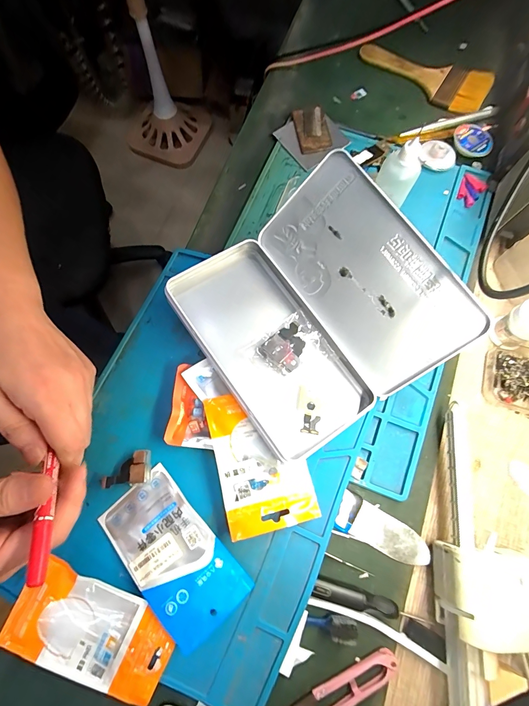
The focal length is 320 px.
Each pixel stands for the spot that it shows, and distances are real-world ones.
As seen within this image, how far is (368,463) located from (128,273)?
1.184 meters

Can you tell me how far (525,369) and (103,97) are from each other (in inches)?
66.79

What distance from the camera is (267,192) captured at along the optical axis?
38.0cm

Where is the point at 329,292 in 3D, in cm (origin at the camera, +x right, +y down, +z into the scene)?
(5.9, -5.3, 30.3)

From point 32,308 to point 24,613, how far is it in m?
0.233

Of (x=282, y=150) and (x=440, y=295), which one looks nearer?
(x=440, y=295)

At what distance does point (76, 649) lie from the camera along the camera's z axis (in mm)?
211

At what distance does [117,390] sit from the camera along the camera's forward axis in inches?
11.73

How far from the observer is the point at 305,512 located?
251 mm

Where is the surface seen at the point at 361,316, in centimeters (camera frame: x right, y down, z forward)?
(8.6, -3.0, 29.3)

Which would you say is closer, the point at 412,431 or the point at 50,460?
the point at 50,460

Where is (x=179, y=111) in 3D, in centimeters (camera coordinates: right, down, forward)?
(-34.8, -95.9, 138.0)

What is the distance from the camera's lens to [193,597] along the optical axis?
0.222 m

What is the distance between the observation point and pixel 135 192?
1.382m

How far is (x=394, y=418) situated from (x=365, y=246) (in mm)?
155

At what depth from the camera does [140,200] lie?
1.381 m

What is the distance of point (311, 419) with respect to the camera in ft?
0.906

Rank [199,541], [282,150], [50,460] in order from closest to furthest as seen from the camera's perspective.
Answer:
[50,460], [199,541], [282,150]

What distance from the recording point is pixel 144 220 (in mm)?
1370

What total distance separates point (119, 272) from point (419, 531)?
49.26 inches

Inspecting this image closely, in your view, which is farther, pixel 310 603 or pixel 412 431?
pixel 412 431

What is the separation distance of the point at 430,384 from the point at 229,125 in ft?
4.819

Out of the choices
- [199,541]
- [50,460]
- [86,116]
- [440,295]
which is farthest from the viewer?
[86,116]
